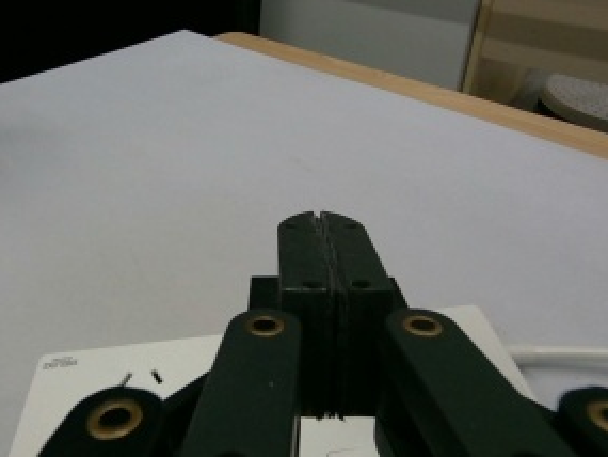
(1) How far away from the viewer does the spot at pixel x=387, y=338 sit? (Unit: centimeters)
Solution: The camera is 7.2 cm from the spot at pixel x=387, y=338.
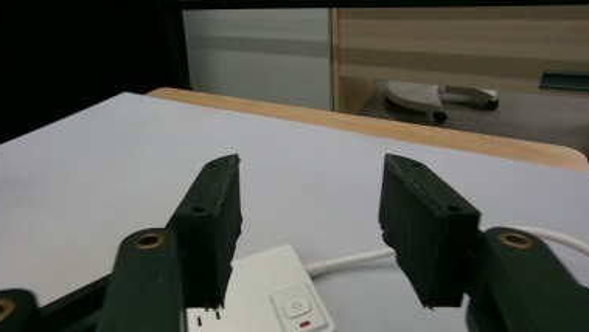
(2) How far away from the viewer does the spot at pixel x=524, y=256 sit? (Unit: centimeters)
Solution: The camera is 6.3 cm from the spot at pixel x=524, y=256.
